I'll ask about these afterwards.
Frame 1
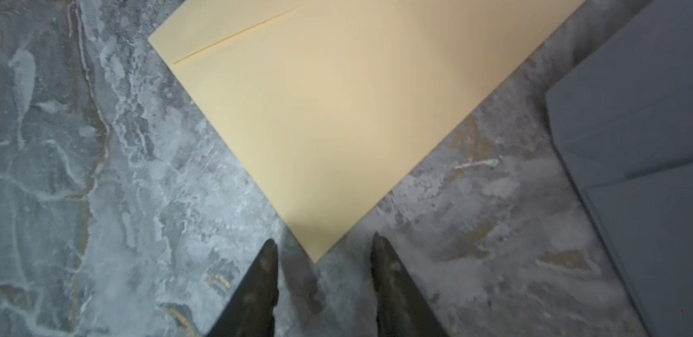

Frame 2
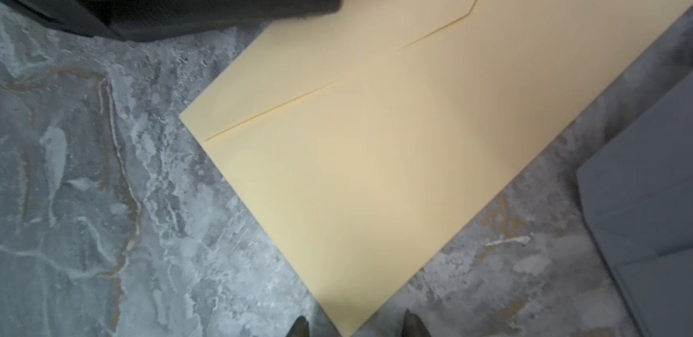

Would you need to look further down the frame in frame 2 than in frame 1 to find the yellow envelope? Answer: Yes.
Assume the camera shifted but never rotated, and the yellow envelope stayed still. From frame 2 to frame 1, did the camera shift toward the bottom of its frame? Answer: Yes.
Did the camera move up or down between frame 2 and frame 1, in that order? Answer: Down.
